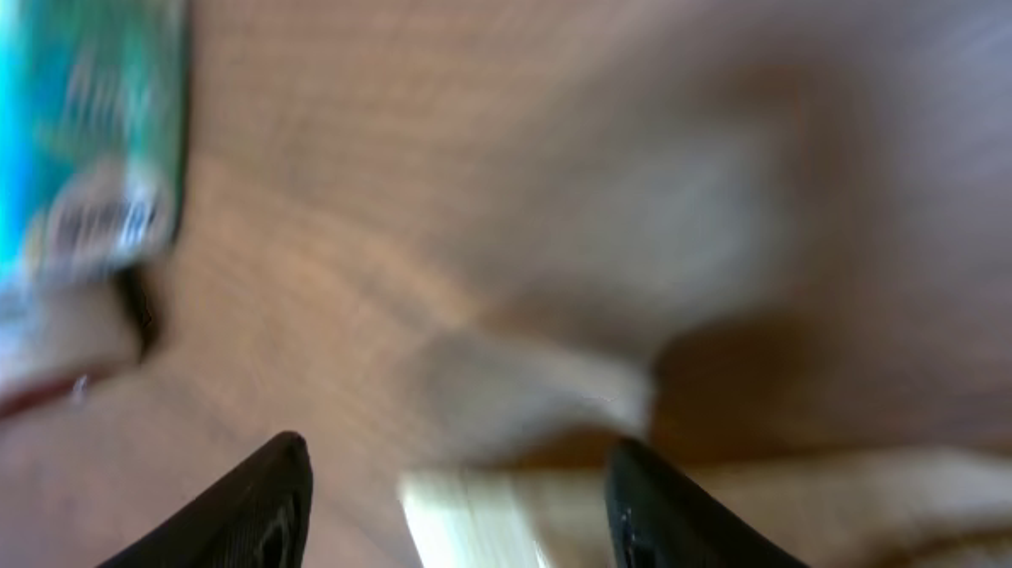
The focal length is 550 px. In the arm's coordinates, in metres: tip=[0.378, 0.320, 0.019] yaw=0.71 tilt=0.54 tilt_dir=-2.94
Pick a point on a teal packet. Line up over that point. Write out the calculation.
Teal packet: pixel (56, 29)
Spot straight below the gripper: (520, 403)
Offset right in the picture ≈ -0.094 m
Offset up in the picture ≈ 0.079 m
Picture right, in the arm's axes = (cos(yaw), sin(yaw)) = (cos(0.71), sin(0.71)) = (0.758, 0.652)
Picture up, in the arm's axes = (-sin(yaw), cos(yaw)) = (-0.652, 0.758)
Move = offset right * picture right + offset up * picture up = -0.094 * (0.758, 0.652) + 0.079 * (-0.652, 0.758) = (-0.123, -0.001) m
New position = tip + move = (0.378, 0.320) + (-0.123, -0.001) = (0.255, 0.319) m
Distance to move = sqrt((-0.123)^2 + (-0.001)^2) = 0.123 m
Lined up already (within 0.02 m)? 0.123 >= 0.02, so no
